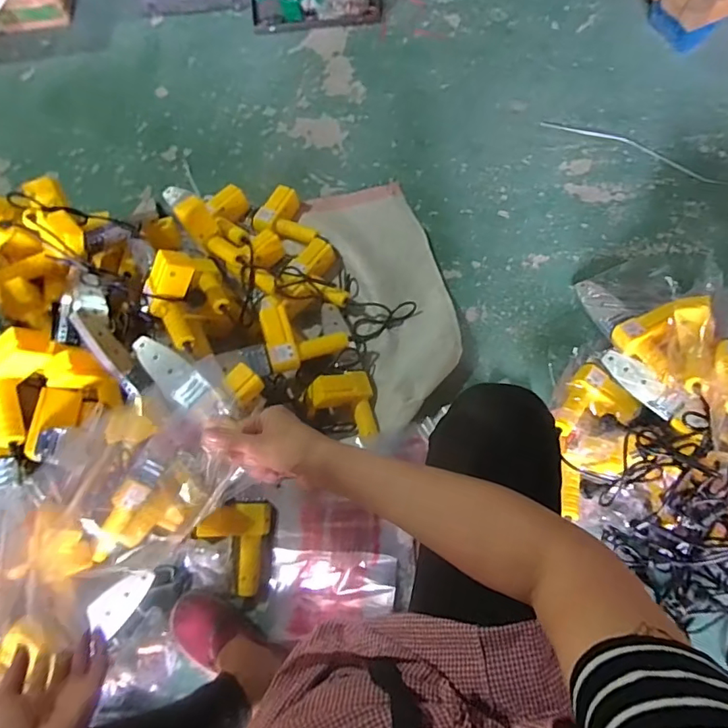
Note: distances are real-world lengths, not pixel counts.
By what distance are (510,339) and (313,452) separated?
0.660 meters

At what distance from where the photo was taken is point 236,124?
4.324 ft

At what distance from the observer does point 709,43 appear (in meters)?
1.288

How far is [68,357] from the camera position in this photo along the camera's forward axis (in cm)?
79.0

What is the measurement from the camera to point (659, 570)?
2.628 ft

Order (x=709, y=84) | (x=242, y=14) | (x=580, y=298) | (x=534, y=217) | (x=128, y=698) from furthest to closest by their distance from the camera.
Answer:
(x=242, y=14) > (x=709, y=84) > (x=534, y=217) > (x=580, y=298) > (x=128, y=698)

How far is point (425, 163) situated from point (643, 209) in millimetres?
511

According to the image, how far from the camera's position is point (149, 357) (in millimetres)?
884

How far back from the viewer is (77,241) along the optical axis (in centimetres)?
88.8

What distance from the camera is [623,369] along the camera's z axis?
2.917 feet

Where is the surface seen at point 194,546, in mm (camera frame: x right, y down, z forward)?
(-284, 308, 854)

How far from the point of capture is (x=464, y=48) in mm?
1342

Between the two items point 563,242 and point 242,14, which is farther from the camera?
point 242,14

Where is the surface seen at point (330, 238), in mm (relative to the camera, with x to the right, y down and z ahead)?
(-74, -283, 1134)

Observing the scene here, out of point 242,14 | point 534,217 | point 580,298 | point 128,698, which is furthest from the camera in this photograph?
point 242,14

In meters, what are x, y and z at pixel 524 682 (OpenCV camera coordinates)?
(0.143, 0.283, 0.437)

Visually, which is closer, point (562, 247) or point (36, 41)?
point (562, 247)

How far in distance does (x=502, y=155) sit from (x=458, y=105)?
7.78 inches

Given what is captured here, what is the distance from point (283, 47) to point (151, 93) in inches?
14.89

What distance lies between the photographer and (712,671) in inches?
9.47

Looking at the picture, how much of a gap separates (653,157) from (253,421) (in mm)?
1155

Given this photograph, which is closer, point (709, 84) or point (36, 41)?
point (709, 84)

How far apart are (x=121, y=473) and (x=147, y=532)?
10.9cm
